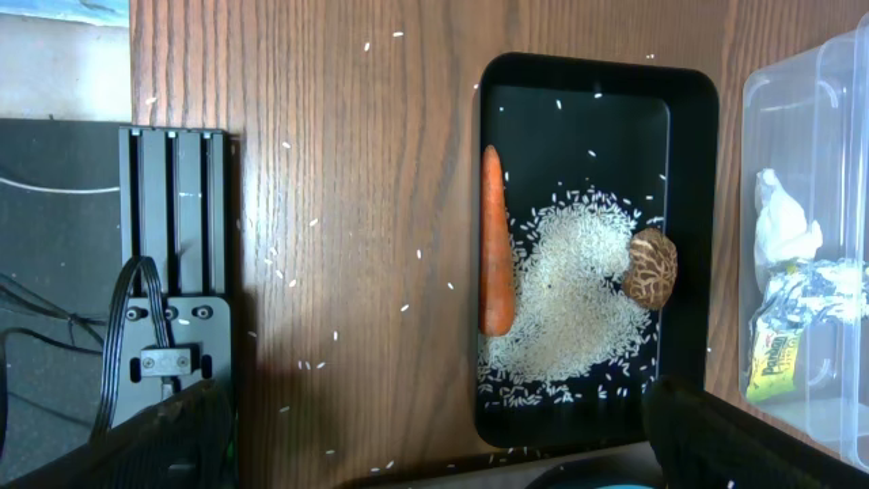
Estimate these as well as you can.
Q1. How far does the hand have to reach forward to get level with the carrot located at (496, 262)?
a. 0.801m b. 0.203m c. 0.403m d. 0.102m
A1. b.

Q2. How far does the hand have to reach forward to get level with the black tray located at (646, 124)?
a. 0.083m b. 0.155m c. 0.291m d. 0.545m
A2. c.

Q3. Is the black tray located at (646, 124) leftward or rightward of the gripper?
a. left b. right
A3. b.

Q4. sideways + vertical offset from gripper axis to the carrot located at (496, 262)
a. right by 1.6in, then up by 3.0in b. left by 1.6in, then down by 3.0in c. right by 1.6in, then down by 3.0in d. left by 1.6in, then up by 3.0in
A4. c.

